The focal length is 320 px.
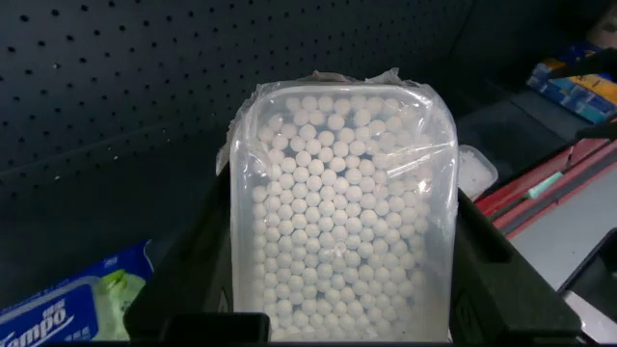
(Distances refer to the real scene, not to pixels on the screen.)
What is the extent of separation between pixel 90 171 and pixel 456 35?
0.724 meters

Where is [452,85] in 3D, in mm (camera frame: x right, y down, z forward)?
(297, -189, 630)

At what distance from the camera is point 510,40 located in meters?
0.722

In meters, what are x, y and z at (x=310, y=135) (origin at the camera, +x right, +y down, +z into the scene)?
(0.002, -0.014, 0.100)

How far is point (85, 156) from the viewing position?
1.391ft

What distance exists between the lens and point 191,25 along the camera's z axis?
0.380m

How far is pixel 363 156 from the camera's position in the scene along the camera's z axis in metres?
0.099

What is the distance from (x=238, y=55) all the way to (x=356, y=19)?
20.1cm

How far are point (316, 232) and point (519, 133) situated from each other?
0.609 metres

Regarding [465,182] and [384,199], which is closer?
[384,199]

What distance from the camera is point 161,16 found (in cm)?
35.6

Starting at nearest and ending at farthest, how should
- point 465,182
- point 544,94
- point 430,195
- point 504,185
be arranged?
point 430,195 → point 465,182 → point 504,185 → point 544,94

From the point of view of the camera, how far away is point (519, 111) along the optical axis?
601 millimetres

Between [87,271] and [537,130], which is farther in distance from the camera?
[537,130]

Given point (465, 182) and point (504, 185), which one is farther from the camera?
point (504, 185)

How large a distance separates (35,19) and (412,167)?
1.286 ft

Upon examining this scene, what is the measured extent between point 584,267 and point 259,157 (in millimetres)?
670

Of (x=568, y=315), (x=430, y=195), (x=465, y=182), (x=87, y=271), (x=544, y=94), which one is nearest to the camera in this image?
(x=568, y=315)

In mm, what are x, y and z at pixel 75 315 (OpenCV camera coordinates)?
(-208, 124, 282)

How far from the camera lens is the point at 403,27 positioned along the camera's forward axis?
0.563m

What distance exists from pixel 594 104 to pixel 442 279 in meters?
0.707

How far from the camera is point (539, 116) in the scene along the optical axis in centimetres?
59.8

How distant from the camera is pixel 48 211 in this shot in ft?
1.318
